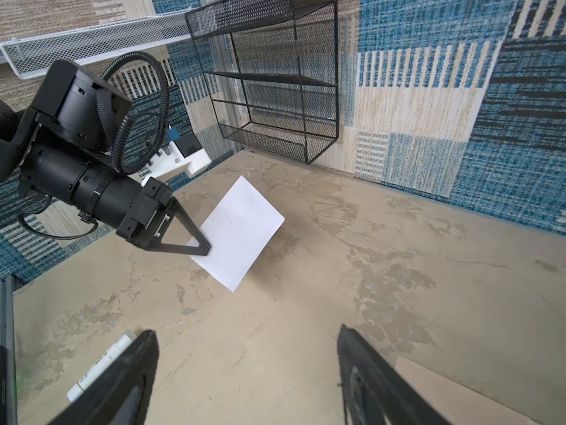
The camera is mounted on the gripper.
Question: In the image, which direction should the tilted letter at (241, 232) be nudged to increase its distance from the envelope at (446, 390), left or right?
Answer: left

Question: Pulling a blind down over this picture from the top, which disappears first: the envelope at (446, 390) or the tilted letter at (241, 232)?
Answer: the tilted letter

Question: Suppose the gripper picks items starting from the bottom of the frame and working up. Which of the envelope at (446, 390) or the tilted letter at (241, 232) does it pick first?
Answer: the envelope

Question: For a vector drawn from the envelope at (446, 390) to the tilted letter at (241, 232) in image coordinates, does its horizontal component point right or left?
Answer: left

